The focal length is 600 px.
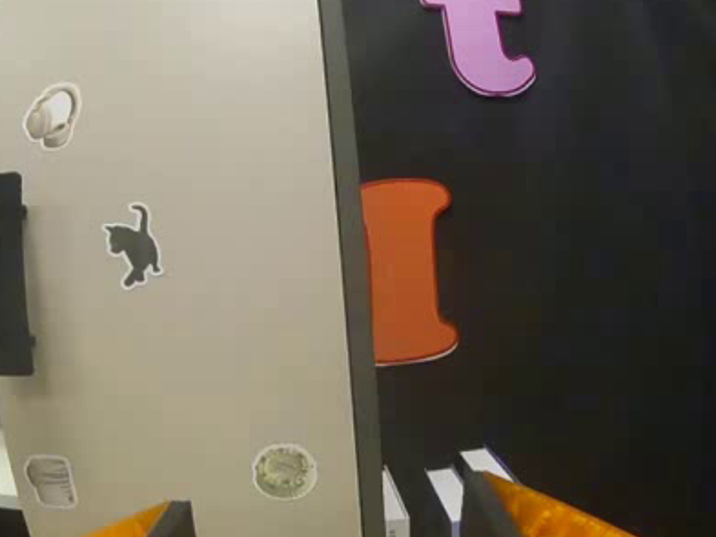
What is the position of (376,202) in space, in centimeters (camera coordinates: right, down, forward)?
(2.8, -11.0, 86.2)

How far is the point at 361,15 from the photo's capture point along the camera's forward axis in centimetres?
85.7

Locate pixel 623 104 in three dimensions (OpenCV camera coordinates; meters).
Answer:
(0.463, -0.313, 0.895)

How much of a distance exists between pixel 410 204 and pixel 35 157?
23.72 inches

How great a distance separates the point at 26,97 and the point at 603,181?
0.844 meters

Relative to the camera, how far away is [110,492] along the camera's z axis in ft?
1.147

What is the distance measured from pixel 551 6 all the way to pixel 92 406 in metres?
0.981

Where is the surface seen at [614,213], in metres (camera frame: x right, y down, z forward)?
(0.427, -0.099, 0.897)

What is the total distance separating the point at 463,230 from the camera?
34.50 inches

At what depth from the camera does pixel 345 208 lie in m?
0.365

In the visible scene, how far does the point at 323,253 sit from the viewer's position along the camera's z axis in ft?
1.192

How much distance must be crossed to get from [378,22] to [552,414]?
2.553ft

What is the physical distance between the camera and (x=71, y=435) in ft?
1.134

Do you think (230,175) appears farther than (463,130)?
No

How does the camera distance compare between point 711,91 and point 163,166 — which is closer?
point 163,166

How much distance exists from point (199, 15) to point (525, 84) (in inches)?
26.27

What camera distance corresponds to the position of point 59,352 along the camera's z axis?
344 mm

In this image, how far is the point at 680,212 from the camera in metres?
0.901

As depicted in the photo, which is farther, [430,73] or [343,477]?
[430,73]

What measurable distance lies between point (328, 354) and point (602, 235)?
2.257ft

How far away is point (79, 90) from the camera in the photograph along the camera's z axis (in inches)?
13.60
